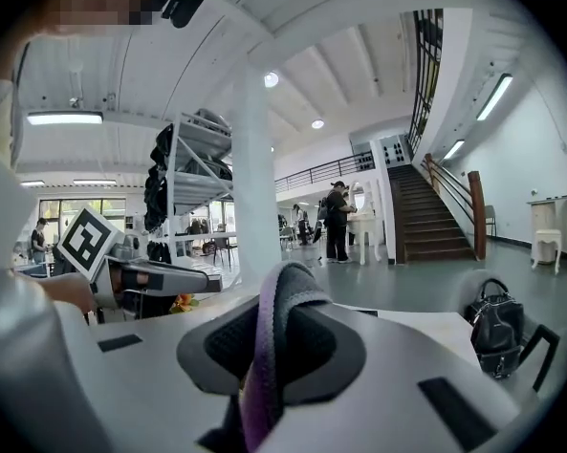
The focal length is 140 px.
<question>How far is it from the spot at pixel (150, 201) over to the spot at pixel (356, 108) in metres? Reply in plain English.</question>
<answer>The estimated distance from the spot at pixel (356, 108) to the spot at pixel (150, 201) is 7.40 m.</answer>
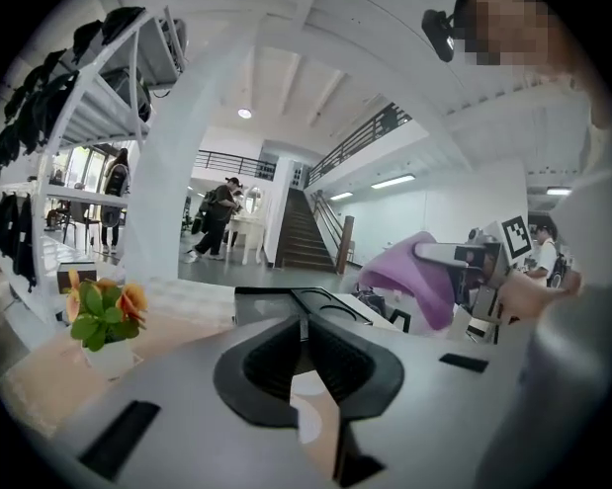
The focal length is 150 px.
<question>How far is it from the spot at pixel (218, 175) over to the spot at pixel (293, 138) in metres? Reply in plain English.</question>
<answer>The estimated distance from the spot at pixel (293, 138) to the spot at pixel (218, 175) is 3.49 m.</answer>
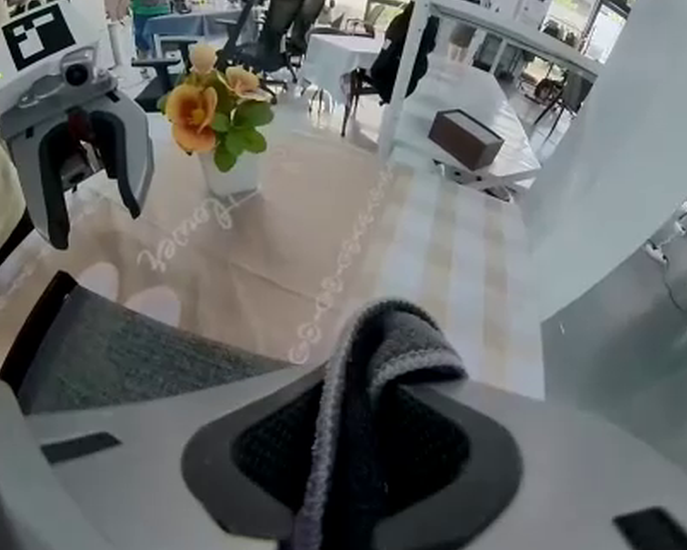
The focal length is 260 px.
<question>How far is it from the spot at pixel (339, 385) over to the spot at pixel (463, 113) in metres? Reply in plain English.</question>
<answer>The estimated distance from the spot at pixel (463, 113) to the spot at pixel (339, 385) is 0.93 m.</answer>
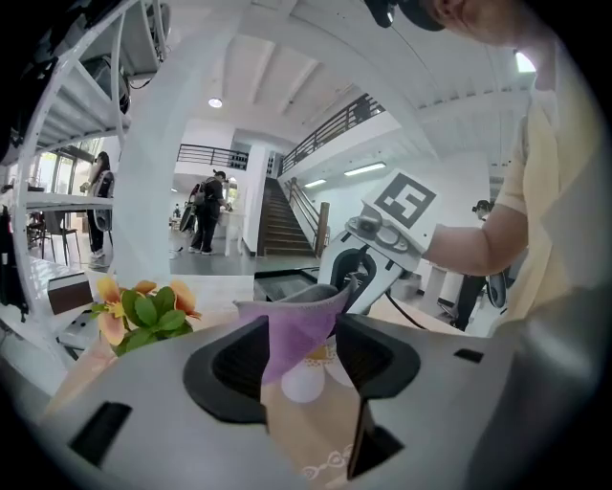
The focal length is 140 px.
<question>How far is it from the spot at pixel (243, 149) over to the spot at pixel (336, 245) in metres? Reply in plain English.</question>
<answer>The estimated distance from the spot at pixel (336, 245) to the spot at pixel (243, 149) is 7.15 m.</answer>
